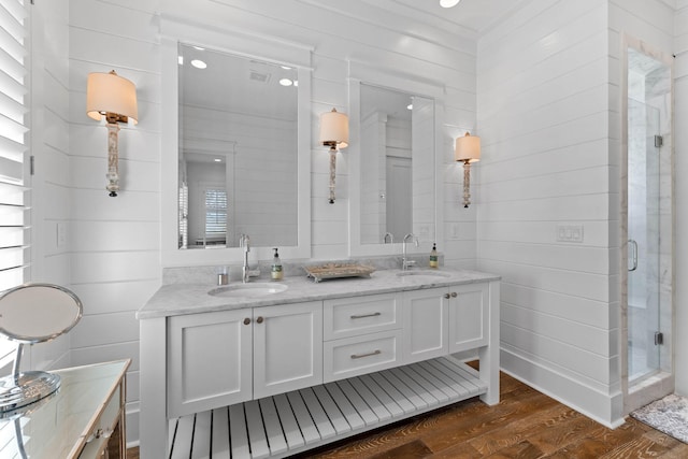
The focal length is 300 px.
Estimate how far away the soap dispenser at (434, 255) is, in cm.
243.2
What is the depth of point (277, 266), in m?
1.92
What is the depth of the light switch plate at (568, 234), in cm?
204.9
